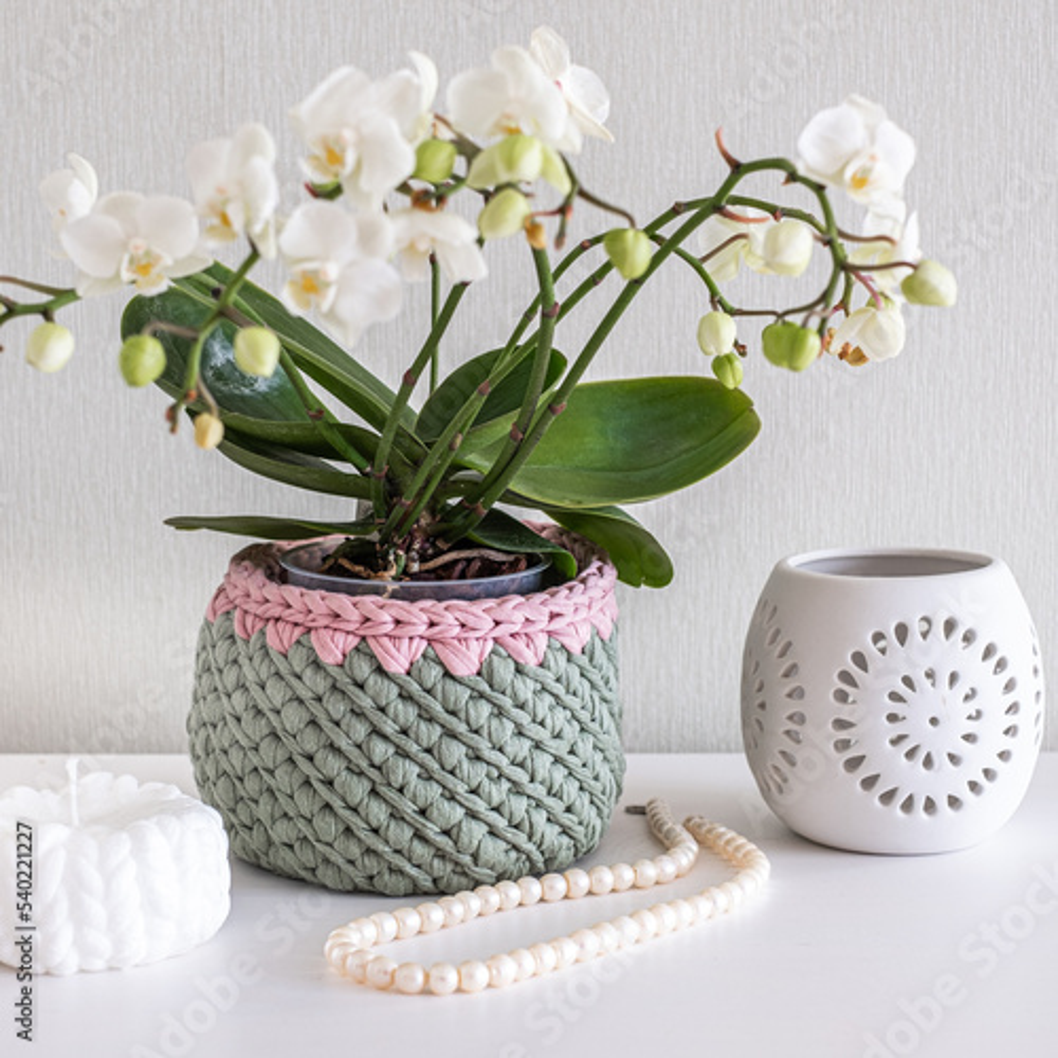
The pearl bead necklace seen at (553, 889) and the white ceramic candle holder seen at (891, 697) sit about 15 centimetres from each other.
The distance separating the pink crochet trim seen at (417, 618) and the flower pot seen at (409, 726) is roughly 4 centimetres.
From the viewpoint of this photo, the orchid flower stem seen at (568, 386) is 79 centimetres away.
